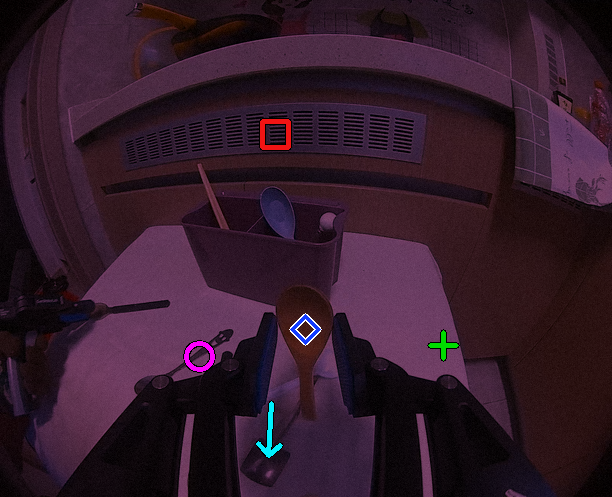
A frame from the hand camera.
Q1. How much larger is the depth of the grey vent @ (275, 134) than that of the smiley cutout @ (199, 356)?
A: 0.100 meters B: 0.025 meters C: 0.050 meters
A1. A

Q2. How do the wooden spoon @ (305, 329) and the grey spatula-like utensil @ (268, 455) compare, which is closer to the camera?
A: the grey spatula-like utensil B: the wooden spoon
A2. B

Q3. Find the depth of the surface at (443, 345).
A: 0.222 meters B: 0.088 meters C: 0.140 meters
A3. A

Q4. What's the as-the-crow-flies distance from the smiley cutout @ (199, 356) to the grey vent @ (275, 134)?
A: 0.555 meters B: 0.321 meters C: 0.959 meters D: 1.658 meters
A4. B

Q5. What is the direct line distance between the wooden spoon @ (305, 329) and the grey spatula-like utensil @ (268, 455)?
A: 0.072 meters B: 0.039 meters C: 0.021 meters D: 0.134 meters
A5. D

